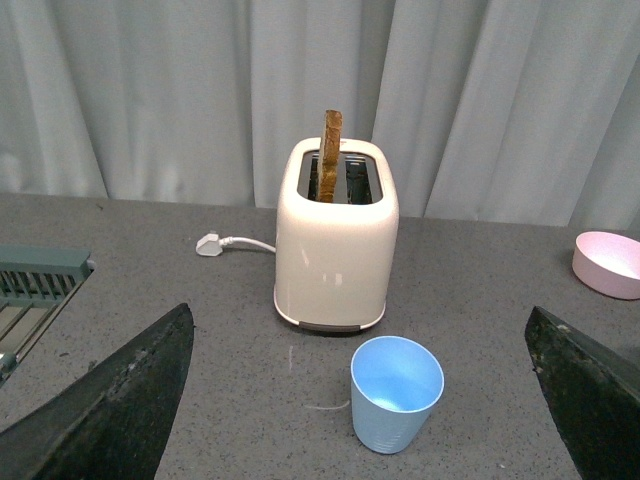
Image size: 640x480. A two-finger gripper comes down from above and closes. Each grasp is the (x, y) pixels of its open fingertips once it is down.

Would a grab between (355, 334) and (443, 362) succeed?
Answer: No

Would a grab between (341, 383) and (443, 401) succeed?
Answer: Yes

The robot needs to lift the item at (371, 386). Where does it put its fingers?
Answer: [[343, 376], [442, 408]]

